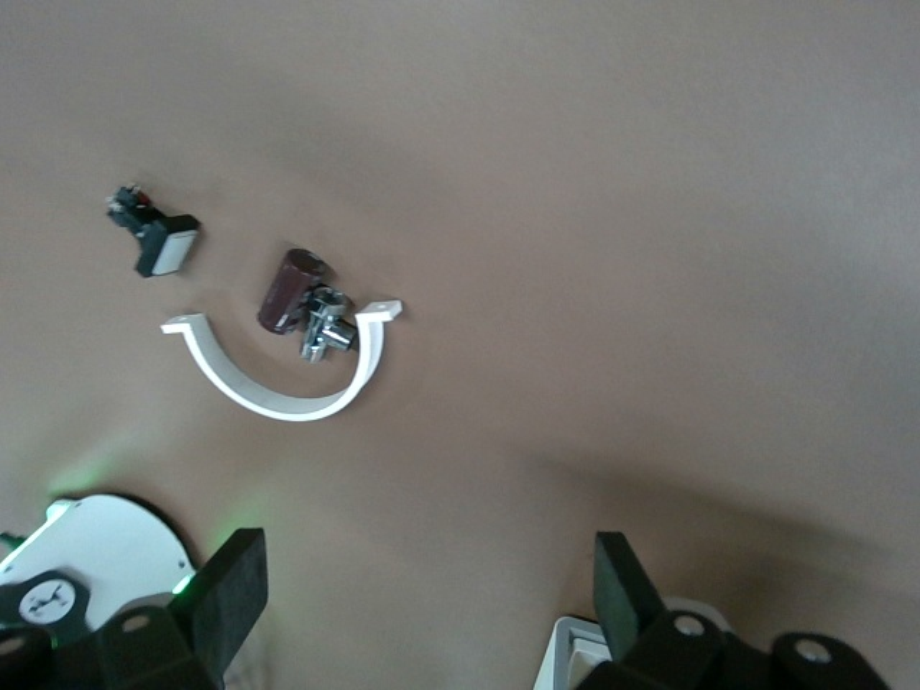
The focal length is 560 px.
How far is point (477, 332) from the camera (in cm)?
40.6
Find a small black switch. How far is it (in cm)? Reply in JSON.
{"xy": [155, 237], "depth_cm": 39.9}
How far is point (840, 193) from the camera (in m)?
0.317
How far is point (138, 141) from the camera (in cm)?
40.0
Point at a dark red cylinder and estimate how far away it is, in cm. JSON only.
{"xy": [292, 286], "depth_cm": 39.6}
